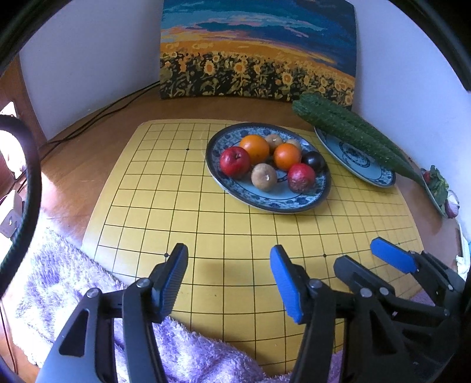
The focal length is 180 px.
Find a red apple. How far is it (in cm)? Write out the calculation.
Location: (235, 162)
Edges: (229, 147), (239, 177)
Span in pixels = √((239 - 229)² + (177 - 147)²) = 32 px
Real span ≈ 3.0 cm
Distance from the camera = focal length × real span / span in pixels = 180 × 3.0 / 32 = 16.9 cm
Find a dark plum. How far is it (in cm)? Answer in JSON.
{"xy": [313, 161], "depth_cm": 18.5}
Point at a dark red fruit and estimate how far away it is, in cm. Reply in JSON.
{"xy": [301, 177], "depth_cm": 16.2}
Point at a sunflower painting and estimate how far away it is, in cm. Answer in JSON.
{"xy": [256, 53], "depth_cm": 28.1}
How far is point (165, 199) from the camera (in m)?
0.169
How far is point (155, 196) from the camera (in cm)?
17.1
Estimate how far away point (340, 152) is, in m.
0.240
